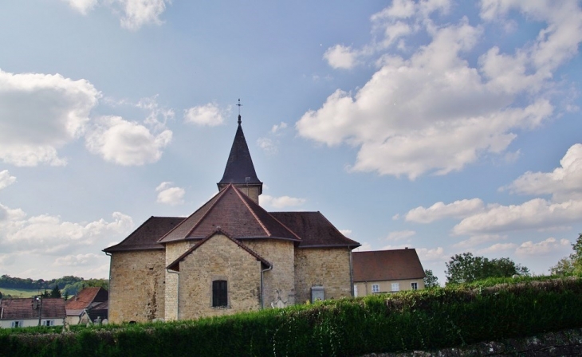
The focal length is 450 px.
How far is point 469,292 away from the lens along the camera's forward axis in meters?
10.7

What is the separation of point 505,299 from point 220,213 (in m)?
12.9

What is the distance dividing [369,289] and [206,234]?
3106cm

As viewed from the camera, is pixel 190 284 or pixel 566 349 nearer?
pixel 566 349

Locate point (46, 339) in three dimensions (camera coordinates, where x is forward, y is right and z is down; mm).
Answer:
(11281, -6063, 4006)

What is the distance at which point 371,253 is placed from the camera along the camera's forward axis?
161 ft

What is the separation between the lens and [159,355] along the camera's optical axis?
1068cm

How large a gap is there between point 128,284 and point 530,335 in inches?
775

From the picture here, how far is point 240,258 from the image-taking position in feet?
56.6

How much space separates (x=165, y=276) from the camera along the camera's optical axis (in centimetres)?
2186

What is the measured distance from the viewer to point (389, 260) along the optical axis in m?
48.0

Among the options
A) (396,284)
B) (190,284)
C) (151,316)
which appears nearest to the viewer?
(190,284)

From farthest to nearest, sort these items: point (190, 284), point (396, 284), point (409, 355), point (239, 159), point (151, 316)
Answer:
1. point (396, 284)
2. point (239, 159)
3. point (151, 316)
4. point (190, 284)
5. point (409, 355)

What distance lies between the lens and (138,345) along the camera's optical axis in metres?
10.8

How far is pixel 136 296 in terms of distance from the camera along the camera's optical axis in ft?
78.4

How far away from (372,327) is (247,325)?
290cm

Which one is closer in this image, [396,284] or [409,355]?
[409,355]

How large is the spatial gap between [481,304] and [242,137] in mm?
26699

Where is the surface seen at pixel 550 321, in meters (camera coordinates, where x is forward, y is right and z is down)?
(10.46, 5.97, 3.29)

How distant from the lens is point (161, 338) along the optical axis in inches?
423

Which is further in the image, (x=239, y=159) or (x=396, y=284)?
(x=396, y=284)

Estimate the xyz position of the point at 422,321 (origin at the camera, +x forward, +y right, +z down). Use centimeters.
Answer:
(1038, 299, 327)

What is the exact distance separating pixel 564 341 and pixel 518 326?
1110 mm
